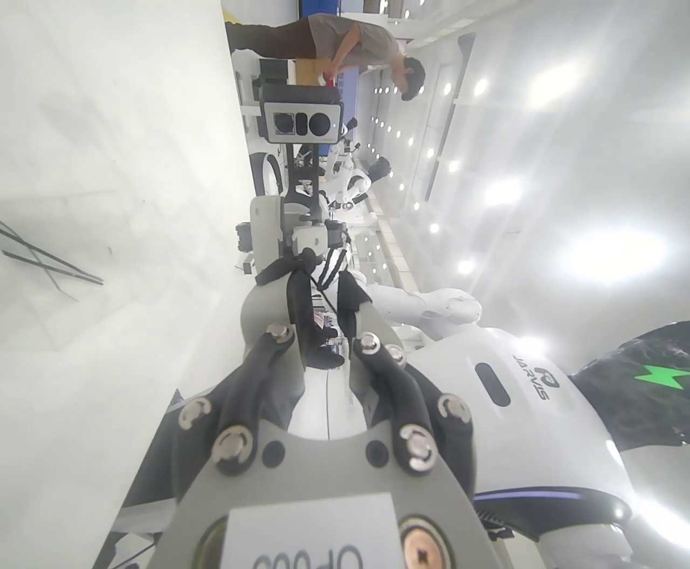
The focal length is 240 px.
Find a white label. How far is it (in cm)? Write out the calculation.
Location: (353, 532)
Edges: (226, 531), (398, 531)
Span in the image = 398 − 226 = 172 px
Physical span ≈ 3.4 cm
Depth = focal length × physical span / span in the image = 240 × 3.4 / 172 = 4.7 cm
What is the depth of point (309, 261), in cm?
15.2
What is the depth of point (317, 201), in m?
0.277
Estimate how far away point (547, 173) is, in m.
3.664
